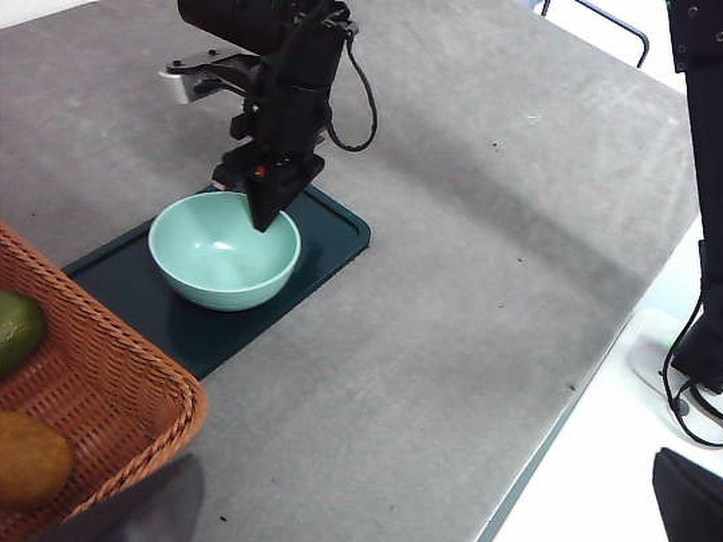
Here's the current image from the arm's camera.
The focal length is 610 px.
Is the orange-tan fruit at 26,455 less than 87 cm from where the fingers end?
yes
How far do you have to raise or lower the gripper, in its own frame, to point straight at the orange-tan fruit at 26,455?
down 14.2 cm
